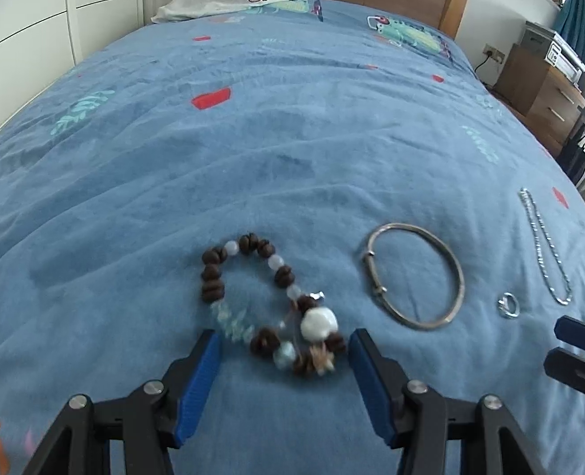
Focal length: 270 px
Measured in 3D, the distance from point (352, 80) to point (70, 372) is 42 centimeters.
The z-distance from the camera to point (419, 104) is 32 centimeters.
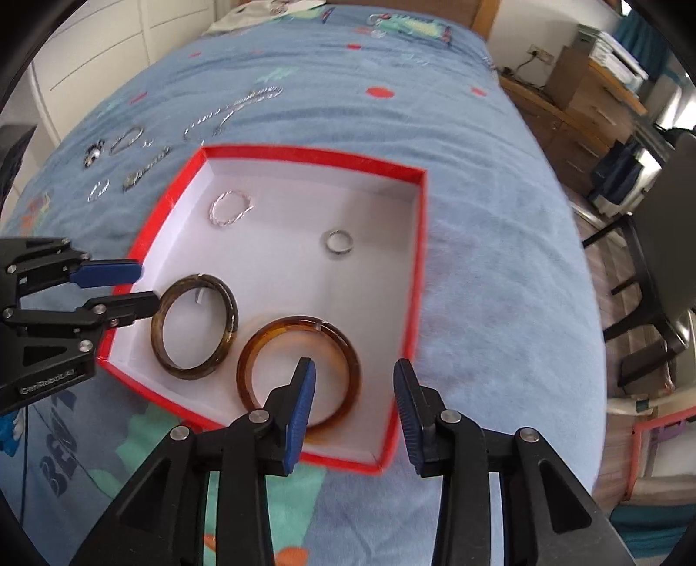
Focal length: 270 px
Measured in 3D, the distance from point (186, 201) to point (496, 254) is 28 centimeters.
The z-distance from the camera to point (496, 254) is 20 centimeters.
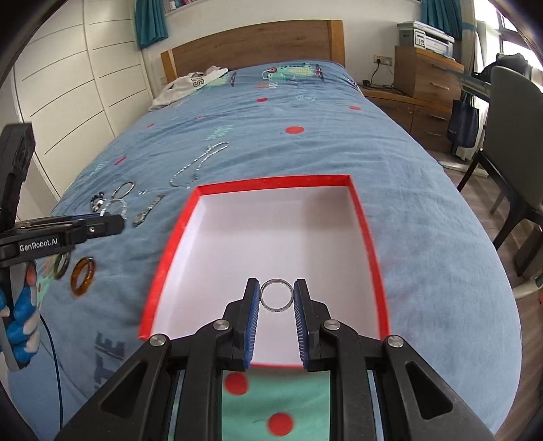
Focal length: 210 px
Measured in 3D, the distance from point (265, 69) to point (183, 70) is 88 centimeters.
The z-distance from the camera to point (325, 317) is 8 centimeters.
